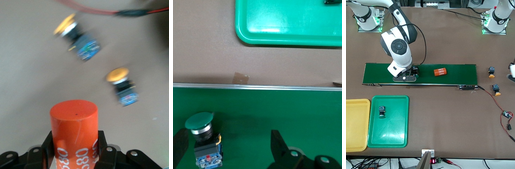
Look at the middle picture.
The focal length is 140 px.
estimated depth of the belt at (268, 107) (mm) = 216
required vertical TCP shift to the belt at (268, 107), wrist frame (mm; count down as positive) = -14
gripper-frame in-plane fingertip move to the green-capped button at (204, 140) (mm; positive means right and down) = -37, +22
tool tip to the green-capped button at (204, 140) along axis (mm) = 23
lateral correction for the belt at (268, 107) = right
